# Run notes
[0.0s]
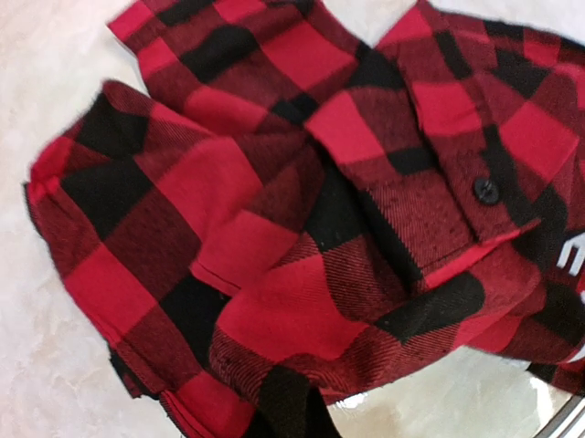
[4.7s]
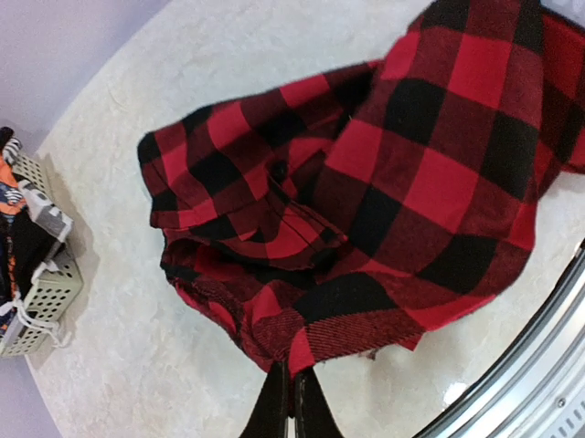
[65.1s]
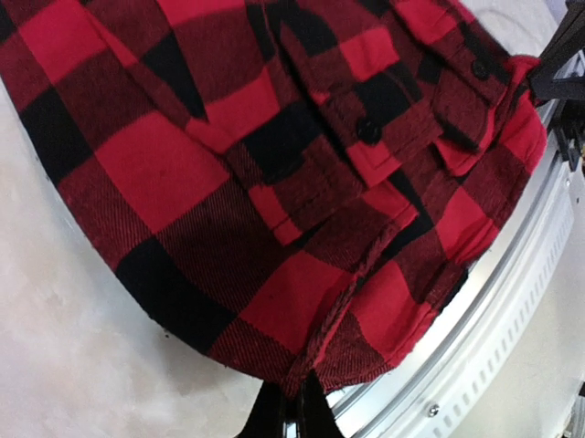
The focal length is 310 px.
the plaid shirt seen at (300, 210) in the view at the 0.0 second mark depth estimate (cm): 12
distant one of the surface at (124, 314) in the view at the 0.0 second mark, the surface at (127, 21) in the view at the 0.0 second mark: surface at (127, 21) in the view at the 0.0 second mark
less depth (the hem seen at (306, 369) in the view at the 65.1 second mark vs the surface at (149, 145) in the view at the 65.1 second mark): hem seen at (306, 369) in the view at the 65.1 second mark
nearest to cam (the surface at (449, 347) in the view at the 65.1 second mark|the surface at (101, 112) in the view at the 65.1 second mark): surface at (101, 112) in the view at the 65.1 second mark
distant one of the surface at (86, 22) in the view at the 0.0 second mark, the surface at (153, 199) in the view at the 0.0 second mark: surface at (86, 22) in the view at the 0.0 second mark
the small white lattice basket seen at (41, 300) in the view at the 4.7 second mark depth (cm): 29
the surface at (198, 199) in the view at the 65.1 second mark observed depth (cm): 12
